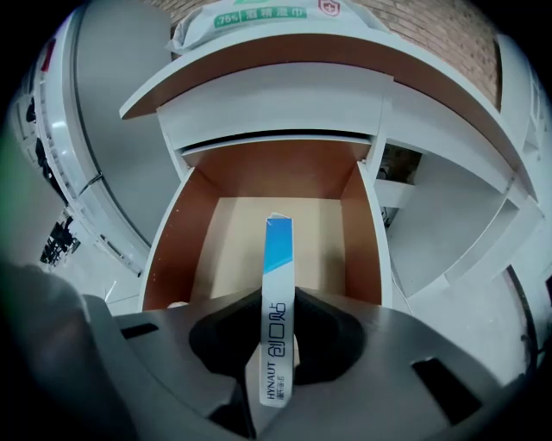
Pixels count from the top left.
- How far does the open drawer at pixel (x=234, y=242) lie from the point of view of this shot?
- About 9.0 inches
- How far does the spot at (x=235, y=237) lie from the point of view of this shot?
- About 9.1 inches
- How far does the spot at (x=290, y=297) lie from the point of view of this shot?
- About 3.4 inches
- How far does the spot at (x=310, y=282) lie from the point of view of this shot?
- About 7.4 inches
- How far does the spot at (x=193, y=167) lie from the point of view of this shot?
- About 7.8 inches
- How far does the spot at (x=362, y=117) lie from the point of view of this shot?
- About 4.0 inches
